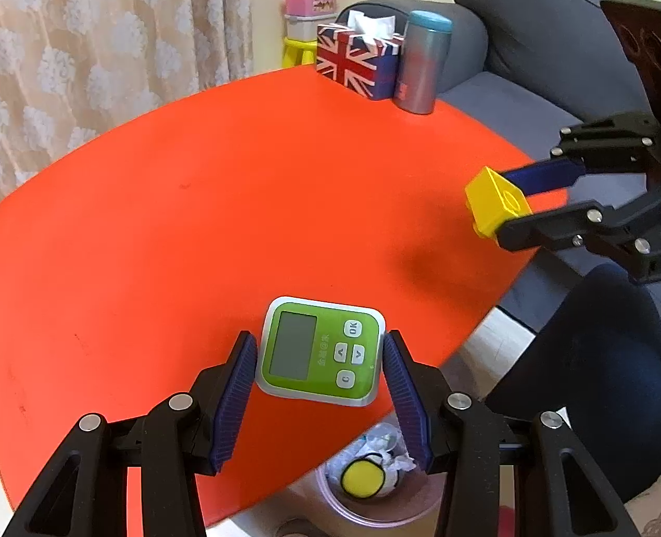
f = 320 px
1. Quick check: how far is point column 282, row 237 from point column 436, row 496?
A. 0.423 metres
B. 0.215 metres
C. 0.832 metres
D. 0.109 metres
A. 0.423 metres
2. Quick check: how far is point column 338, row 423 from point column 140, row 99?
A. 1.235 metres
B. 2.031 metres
A. 1.235 metres
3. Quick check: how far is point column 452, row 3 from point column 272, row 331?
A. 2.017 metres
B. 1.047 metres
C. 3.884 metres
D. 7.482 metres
B. 1.047 metres
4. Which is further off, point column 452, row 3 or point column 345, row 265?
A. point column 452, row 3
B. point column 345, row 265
A. point column 452, row 3
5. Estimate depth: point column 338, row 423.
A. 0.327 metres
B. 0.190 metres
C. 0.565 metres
B. 0.190 metres
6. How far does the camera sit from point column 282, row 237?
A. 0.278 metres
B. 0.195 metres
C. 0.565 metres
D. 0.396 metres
A. 0.278 metres
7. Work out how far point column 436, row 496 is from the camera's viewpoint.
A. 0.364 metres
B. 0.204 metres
A. 0.364 metres
